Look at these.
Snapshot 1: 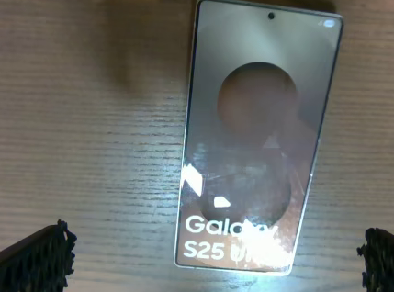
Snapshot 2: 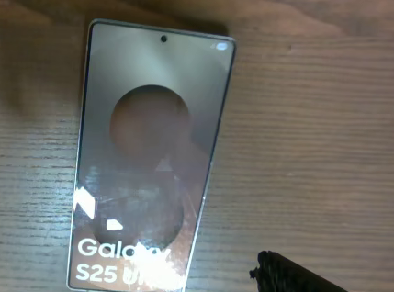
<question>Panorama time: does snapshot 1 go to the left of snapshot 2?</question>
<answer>yes</answer>
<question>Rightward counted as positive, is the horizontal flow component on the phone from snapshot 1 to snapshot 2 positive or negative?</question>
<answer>negative</answer>
